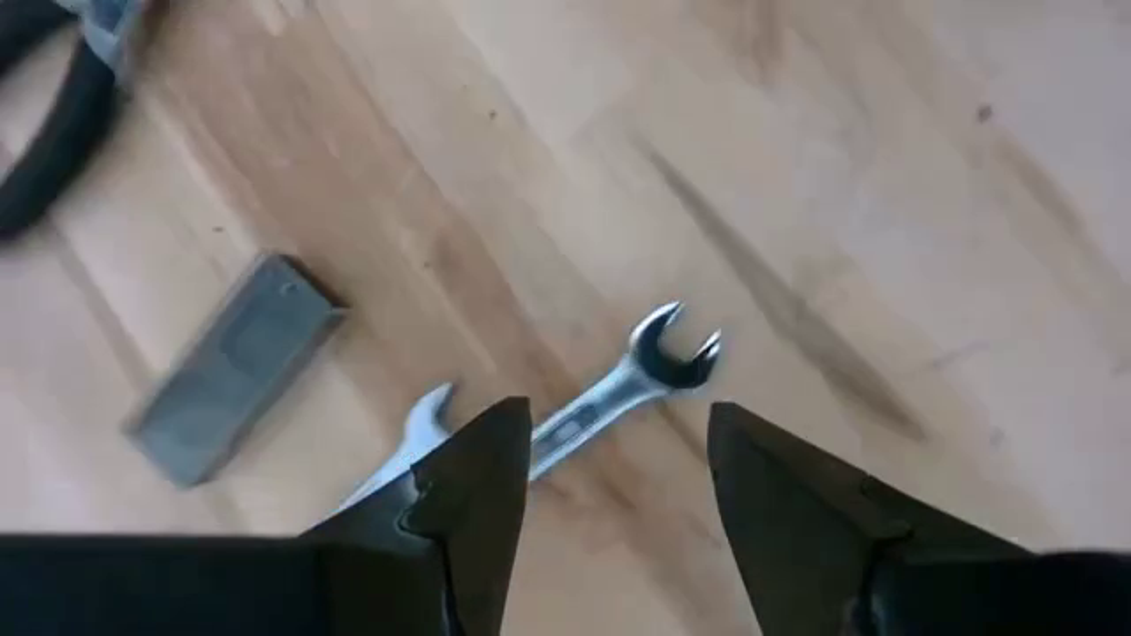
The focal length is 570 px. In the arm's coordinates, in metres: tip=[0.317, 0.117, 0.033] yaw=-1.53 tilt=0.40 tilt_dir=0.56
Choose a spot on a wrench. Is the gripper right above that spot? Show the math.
Wrench: at (649, 377)
Spot straight below the gripper: (640, 391)
Gap right in the image ~ 0.002 m
Gap up in the image ~ 0.004 m
Image right, in the arm's axes = (cos(yaw), sin(yaw)) = (cos(-1.53), sin(-1.53)) = (0.041, -0.999)
Image up, in the arm's axes = (-sin(yaw), cos(yaw)) = (0.999, 0.041)
Move = gap right * image right + gap up * image up = 0.002 * (0.041, -0.999) + 0.004 * (0.999, 0.041) = (0.004, -0.002) m
New position = tip + move = (0.317, 0.117) + (0.004, -0.002) = (0.321, 0.115) m
Distance to move = sqrt(0.004**2 + (-0.002)**2) = 0.004 m
Lined up (within 0.02 m)? 0.004 < 0.02, so yes
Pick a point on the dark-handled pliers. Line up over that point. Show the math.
Dark-handled pliers: at (64, 143)
Spot straight below the gripper: (640, 391)
Gap right in the image ~ -0.162 m
Gap up in the image ~ 0.069 m
Image right, in the arm's axes = (cos(yaw), sin(yaw)) = (cos(-1.53), sin(-1.53)) = (0.041, -0.999)
Image up, in the arm's axes = (-sin(yaw), cos(yaw)) = (0.999, 0.041)
Move = gap right * image right + gap up * image up = -0.162 * (0.041, -0.999) + 0.069 * (0.999, 0.041) = (0.062, 0.165) m
New position = tip + move = (0.317, 0.117) + (0.062, 0.165) = (0.379, 0.282) m
Distance to move = sqrt(0.062**2 + 0.165**2) = 0.176 m
Lined up before the move (within 0.02 m)? 0.176 >= 0.02, so no
